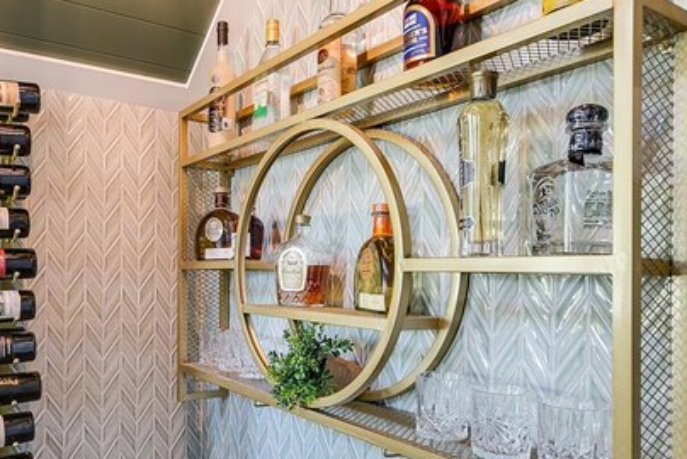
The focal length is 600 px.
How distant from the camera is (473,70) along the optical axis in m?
0.95

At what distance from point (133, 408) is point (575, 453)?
1.30 m

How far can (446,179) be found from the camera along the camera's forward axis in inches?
43.0

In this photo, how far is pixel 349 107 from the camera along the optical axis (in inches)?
44.4

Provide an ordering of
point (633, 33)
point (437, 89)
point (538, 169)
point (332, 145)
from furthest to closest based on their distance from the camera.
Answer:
point (332, 145)
point (437, 89)
point (538, 169)
point (633, 33)

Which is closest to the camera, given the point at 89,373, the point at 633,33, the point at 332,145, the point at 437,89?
the point at 633,33

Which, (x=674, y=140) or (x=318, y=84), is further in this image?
(x=318, y=84)

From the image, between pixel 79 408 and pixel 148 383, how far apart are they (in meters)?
0.21

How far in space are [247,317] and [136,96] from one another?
79cm

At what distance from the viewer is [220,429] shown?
1746 mm

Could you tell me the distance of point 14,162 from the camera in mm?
1506

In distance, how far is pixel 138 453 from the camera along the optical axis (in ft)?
5.57

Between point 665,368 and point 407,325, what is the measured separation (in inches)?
14.7

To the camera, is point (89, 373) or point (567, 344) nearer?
point (567, 344)

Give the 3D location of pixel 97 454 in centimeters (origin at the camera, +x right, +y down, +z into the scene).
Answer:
(-70, 65, 162)

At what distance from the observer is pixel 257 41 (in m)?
1.65

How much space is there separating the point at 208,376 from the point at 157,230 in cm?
51

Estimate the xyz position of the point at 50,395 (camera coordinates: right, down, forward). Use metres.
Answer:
(-0.80, 0.45, 1.54)

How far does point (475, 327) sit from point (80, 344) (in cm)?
112

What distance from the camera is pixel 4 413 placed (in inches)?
56.9

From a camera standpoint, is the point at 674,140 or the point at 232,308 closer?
the point at 674,140

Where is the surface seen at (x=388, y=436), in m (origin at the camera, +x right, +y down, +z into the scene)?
(0.07, 0.34, 0.99)

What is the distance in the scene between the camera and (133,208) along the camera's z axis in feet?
5.66
